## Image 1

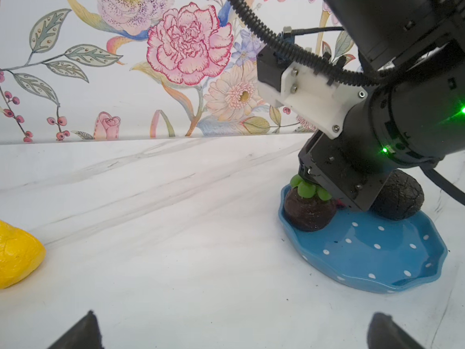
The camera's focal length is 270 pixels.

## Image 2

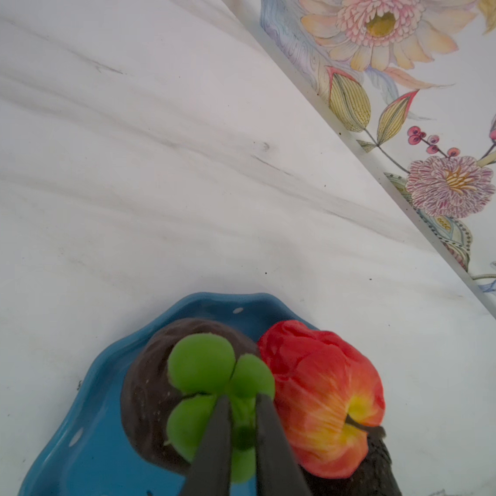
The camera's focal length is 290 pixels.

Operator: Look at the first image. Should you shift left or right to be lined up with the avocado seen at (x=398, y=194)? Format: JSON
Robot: {"answer": "right"}
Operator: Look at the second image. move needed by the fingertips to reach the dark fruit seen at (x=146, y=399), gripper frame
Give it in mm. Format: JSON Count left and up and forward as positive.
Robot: {"left_mm": 33, "up_mm": 0, "forward_mm": 6}
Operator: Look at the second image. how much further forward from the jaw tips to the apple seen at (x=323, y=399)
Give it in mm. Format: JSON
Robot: {"answer_mm": 29}
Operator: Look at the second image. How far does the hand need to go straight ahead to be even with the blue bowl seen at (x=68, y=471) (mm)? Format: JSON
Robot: {"answer_mm": 10}
